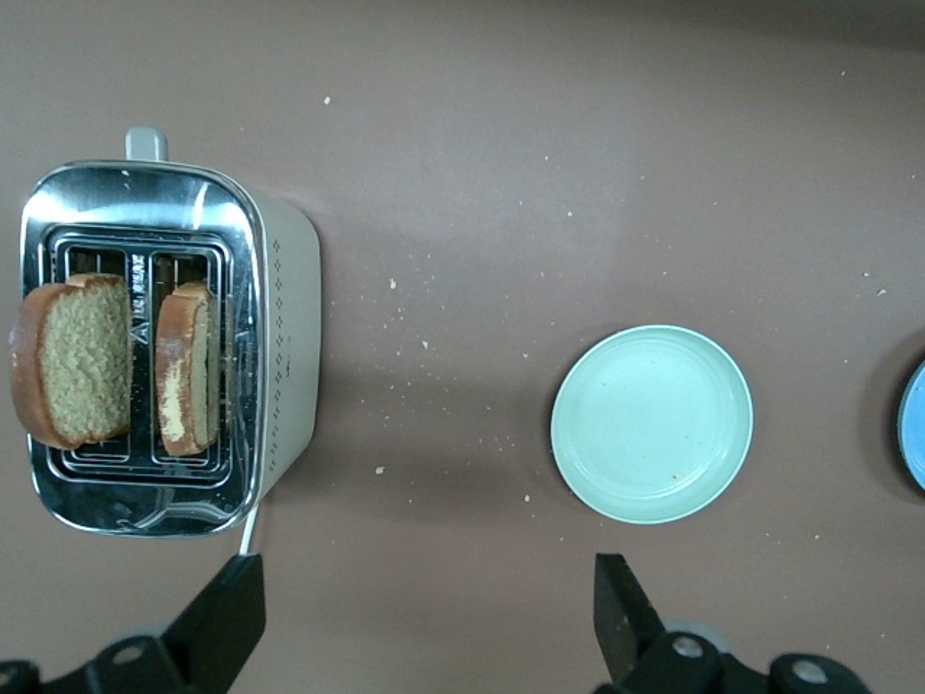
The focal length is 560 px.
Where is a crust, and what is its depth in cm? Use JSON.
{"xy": [26, 336], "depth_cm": 31.0}
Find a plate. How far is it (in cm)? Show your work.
Location: (654, 405)
Endpoints: (552, 424), (752, 424)
Apparent span = 752 − 552 = 200 px
Real span ≈ 19.7 cm
Distance = focal length × real span ÷ apparent span = 560 × 19.7 ÷ 200 = 55.2 cm
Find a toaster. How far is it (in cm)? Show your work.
Location: (159, 223)
Endpoints: (170, 162), (170, 535)
Apparent span = 535 − 162 = 373 px
Real span ≈ 24.2 cm
Distance = focal length × real span ÷ apparent span = 560 × 24.2 ÷ 373 = 36.3 cm
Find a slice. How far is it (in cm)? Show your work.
Location: (68, 339)
Endpoints: (68, 278), (73, 449)
Apparent span = √((73 − 68)² + (449 − 278)²) = 171 px
Real span ≈ 10.4 cm
Distance = focal length × real span ÷ apparent span = 560 × 10.4 ÷ 171 = 34.1 cm
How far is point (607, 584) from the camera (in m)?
0.134
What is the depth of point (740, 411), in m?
0.548
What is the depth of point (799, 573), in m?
0.588
